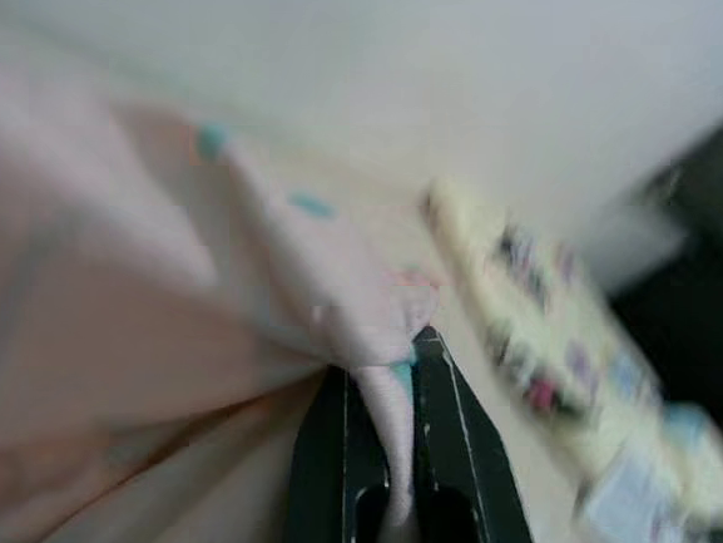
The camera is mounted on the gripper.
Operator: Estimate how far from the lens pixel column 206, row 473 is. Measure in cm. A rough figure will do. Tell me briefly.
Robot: Somewhere near 9 cm.
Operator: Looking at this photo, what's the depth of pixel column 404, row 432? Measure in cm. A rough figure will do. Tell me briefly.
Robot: The camera is 7 cm from pixel column 404, row 432.
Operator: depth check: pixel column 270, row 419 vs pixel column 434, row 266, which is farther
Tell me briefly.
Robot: That would be pixel column 434, row 266.
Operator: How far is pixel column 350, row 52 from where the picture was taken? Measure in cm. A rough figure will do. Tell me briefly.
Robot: 83 cm or so.
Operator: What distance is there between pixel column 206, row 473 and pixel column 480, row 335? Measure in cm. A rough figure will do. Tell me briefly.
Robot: ~89 cm
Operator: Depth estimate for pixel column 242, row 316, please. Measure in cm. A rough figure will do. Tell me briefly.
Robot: Its depth is about 9 cm.
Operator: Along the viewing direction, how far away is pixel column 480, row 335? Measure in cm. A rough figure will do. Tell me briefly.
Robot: I'd say 94 cm.
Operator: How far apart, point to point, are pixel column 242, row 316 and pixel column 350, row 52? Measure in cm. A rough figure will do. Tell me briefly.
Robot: That's roughly 83 cm.
